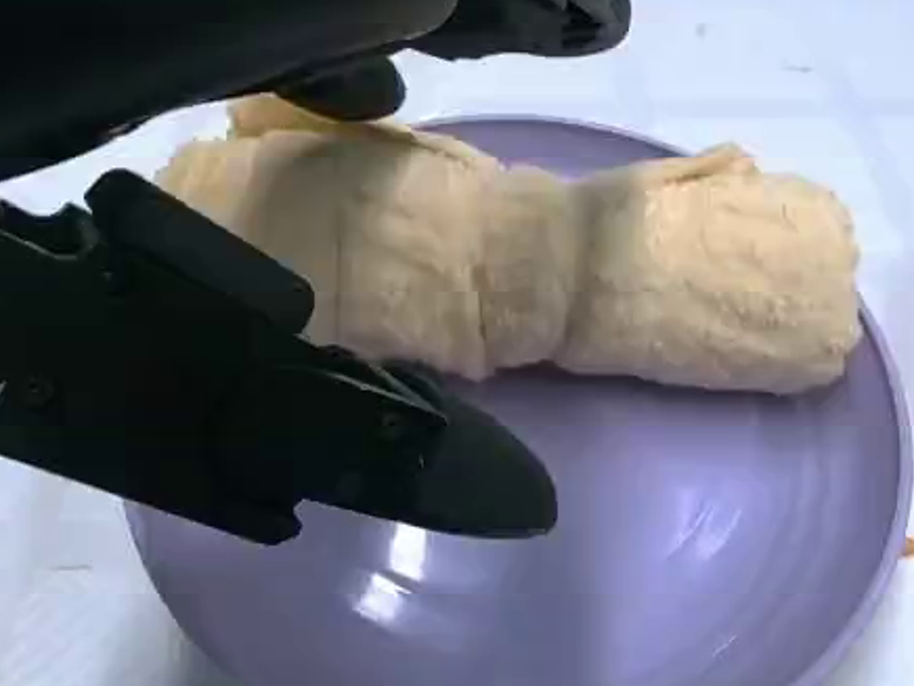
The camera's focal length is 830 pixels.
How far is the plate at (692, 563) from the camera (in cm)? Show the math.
Actual size ~ 16.1 cm
Edges: (184, 627), (908, 500)
Size in the image = sqrt((908 - 184)**2 + (627 - 500)**2) = 735 px
Distance from the camera = focal length * actual size / size in the image = 830 * 16.1 / 735 = 18.2 cm
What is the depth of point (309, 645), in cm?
17.7
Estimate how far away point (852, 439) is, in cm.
20.8
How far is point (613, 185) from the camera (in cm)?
20.7
